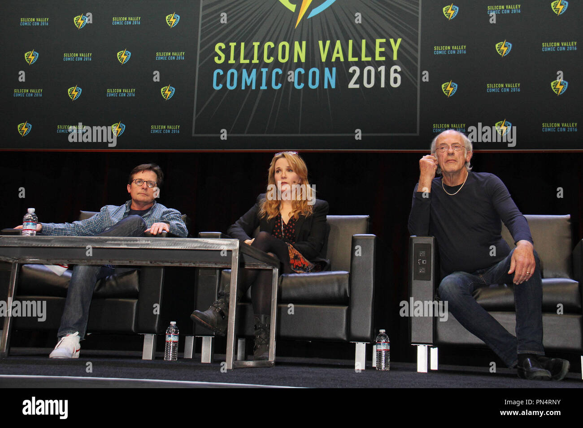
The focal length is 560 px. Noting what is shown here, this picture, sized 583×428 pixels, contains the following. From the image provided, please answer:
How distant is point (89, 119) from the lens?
385 centimetres

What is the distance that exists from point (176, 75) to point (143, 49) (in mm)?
328

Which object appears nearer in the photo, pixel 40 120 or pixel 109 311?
pixel 109 311

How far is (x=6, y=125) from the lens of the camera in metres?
3.93

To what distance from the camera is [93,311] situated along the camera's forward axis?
2732 millimetres

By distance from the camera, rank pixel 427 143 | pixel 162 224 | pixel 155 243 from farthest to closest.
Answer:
pixel 427 143, pixel 162 224, pixel 155 243

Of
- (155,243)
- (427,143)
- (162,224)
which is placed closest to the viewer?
(155,243)

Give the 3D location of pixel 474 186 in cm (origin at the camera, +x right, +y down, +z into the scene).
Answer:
(86, -13, 263)

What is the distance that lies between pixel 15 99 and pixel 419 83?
279 cm

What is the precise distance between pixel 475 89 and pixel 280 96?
123 cm

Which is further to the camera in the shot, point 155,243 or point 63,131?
point 63,131

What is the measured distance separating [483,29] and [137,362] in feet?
9.26

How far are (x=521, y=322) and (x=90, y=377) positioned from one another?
4.97 feet

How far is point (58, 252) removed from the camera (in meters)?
2.27

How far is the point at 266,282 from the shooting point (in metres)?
2.45

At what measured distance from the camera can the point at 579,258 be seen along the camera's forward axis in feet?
8.43

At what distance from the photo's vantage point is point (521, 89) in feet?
11.2

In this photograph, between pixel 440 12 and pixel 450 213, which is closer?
pixel 450 213

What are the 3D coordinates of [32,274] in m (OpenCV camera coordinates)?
(-1.28, 0.30, 2.78)

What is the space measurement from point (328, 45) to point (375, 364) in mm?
2078

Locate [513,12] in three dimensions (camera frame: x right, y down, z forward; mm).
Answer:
(1388, -1262, 3518)

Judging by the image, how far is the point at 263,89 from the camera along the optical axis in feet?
12.1

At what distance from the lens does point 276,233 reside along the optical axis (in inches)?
115
